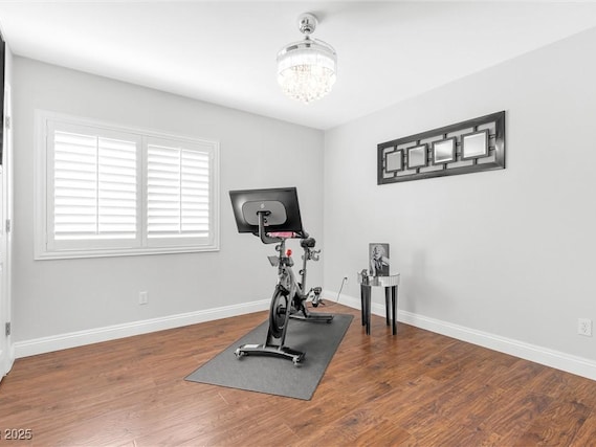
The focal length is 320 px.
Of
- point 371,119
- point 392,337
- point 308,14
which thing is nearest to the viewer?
point 308,14

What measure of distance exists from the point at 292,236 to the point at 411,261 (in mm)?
1597

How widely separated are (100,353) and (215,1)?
2.95 meters

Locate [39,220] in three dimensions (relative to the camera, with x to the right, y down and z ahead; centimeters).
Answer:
(-225, -3, 288)

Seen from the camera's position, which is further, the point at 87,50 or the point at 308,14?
the point at 87,50

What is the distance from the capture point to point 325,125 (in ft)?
15.3

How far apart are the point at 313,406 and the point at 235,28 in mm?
2674

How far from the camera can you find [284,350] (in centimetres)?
266

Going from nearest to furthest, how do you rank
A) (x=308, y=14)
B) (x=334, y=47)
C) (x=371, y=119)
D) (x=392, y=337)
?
1. (x=308, y=14)
2. (x=334, y=47)
3. (x=392, y=337)
4. (x=371, y=119)

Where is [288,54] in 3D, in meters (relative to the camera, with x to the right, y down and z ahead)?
(-0.06, -1.19, 2.27)

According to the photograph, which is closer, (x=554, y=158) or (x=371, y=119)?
(x=554, y=158)

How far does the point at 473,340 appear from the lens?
3.02 m

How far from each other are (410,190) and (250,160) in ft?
6.60

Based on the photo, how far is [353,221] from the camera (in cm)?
441

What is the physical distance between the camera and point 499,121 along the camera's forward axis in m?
2.84

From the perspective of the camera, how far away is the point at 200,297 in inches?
148

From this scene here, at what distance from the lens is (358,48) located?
8.59 feet

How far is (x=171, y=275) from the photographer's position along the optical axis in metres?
3.57

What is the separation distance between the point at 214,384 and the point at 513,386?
211 centimetres

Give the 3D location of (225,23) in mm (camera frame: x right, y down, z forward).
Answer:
(-517, -1442, 2337)

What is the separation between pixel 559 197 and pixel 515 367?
1.40 meters

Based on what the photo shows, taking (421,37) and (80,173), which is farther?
(80,173)

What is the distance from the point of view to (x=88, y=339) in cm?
308
